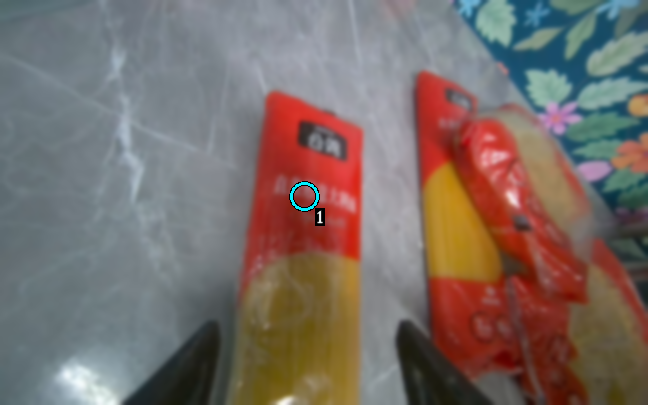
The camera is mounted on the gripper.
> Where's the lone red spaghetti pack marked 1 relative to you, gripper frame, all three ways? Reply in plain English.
Roughly 0.3 centimetres to the left, 2.9 centimetres up and 6.8 centimetres forward.
